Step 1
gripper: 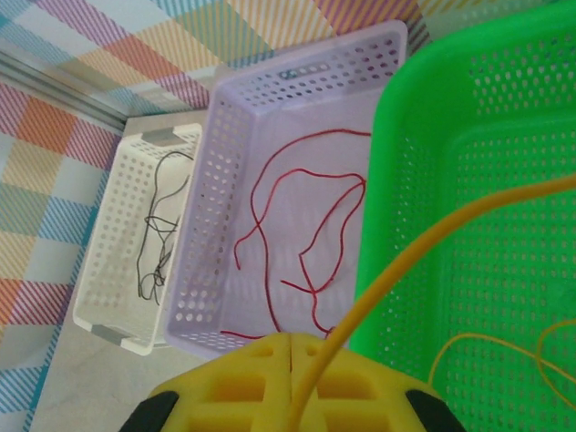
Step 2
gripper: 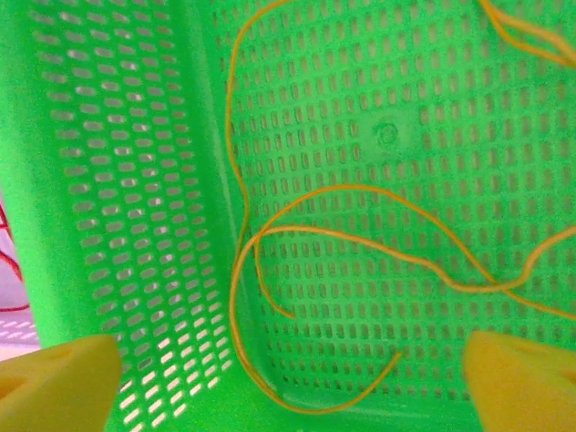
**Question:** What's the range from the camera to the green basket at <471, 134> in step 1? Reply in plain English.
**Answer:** Somewhere near 34.0cm.

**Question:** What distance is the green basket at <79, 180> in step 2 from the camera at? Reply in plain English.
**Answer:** Depth: 14.2cm.

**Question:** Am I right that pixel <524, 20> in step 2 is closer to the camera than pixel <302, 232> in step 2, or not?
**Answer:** yes

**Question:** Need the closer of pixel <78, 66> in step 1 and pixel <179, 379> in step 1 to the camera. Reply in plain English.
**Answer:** Closer: pixel <179, 379> in step 1

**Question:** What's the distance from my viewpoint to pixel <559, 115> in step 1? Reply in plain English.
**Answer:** That's 30.2cm.

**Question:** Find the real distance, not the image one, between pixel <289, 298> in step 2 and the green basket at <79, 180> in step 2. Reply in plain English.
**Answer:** It's about 12.1cm.

